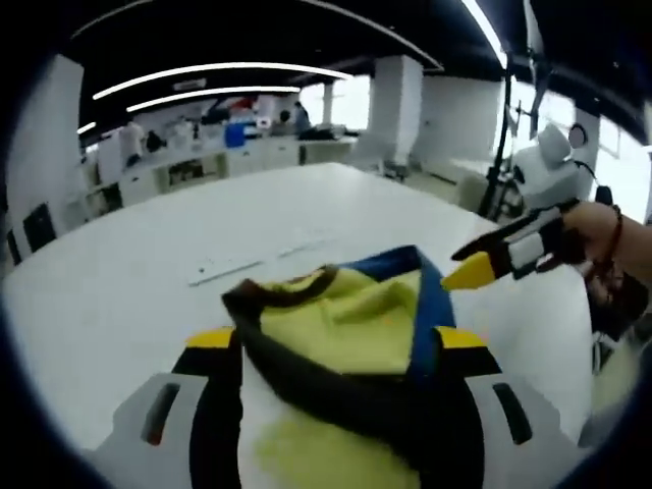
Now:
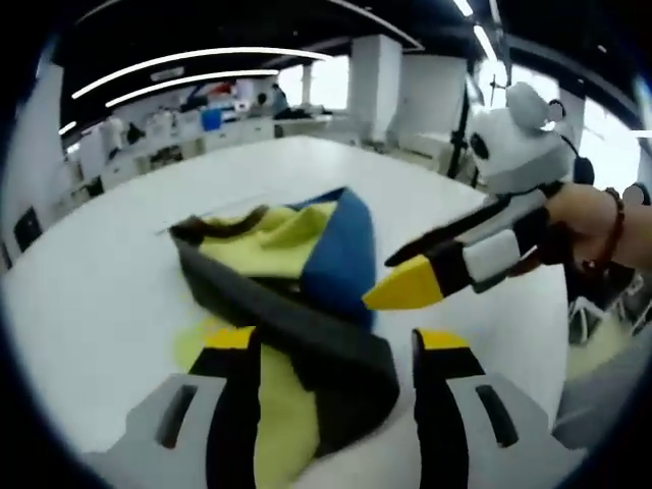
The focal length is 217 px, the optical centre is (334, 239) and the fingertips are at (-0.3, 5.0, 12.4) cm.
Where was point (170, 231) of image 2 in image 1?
[221, 298]
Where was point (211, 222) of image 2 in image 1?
[271, 288]
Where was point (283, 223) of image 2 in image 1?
[358, 292]
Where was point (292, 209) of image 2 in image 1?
[363, 273]
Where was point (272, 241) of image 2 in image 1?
[348, 316]
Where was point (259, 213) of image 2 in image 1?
[328, 277]
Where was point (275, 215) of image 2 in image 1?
[345, 279]
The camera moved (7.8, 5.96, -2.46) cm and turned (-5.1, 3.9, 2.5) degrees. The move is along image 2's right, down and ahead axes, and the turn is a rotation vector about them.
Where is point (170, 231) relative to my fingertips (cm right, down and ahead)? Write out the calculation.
In image 1: (221, 298)
Lens distortion: too large to triangulate
Estimated depth: about 20.9 cm
Right of the camera: about -19.9 cm
Down from the camera: about -0.9 cm
From the fingertips = (right, down, depth) - fingertips = (-19.9, -0.9, 20.9) - (-0.3, 5.0, 12.4) = (-19.6, -5.9, 8.5) cm
Is that point where the fingertips would close? no
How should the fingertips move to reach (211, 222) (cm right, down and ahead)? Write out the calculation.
In image 1: (271, 288)
Lens distortion: too large to triangulate
Estimated depth: about 25.2 cm
Right of the camera: about -16.2 cm
Down from the camera: about -2.2 cm
From the fingertips = (right, down, depth) - fingertips = (-16.2, -2.2, 25.2) - (-0.3, 5.0, 12.4) = (-15.9, -7.2, 12.8) cm
Is that point where the fingertips would close? no
